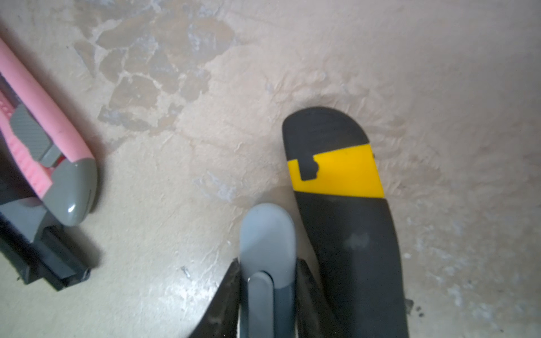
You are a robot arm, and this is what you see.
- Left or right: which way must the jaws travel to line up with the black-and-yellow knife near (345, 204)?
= right
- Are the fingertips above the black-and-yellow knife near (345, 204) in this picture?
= no
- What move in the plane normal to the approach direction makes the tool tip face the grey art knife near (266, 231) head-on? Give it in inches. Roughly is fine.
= 0 left; 1 up
